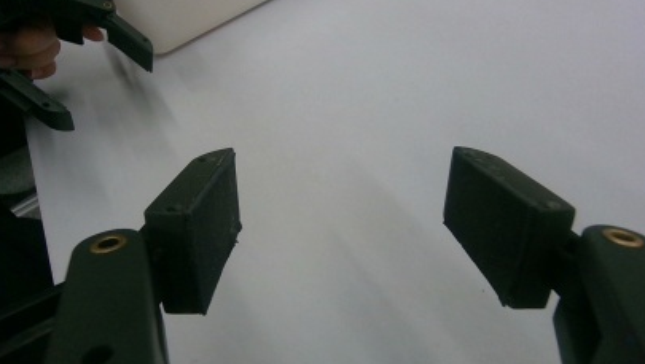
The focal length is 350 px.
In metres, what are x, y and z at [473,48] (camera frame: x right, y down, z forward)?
(0.114, -0.101, 0.262)

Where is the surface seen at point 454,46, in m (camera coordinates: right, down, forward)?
(0.102, -0.104, 0.266)

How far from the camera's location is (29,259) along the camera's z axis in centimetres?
22.8

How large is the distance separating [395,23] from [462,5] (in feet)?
0.193

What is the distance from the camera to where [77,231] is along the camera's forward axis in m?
0.224

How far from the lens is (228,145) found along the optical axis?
24.6 centimetres

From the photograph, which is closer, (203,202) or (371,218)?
(203,202)

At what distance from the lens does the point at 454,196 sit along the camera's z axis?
103 millimetres

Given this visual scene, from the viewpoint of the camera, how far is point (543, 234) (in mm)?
75

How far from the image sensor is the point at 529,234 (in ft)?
0.246

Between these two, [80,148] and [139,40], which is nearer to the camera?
[139,40]

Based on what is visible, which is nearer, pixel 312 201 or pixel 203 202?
pixel 203 202

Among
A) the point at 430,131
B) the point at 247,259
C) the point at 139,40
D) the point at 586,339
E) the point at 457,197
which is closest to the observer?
the point at 586,339

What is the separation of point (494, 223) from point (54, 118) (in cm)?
23.9

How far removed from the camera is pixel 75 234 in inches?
8.79

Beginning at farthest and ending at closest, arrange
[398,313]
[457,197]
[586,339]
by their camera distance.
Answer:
[398,313] → [457,197] → [586,339]

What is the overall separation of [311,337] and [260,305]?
31mm

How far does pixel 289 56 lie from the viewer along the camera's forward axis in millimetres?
295

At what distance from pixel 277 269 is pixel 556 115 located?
0.194 metres

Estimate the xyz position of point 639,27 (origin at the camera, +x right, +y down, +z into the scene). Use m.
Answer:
(0.224, -0.109, 0.247)

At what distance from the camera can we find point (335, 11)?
32.2cm

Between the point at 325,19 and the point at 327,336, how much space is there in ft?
0.891

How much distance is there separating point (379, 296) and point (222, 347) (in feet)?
0.264
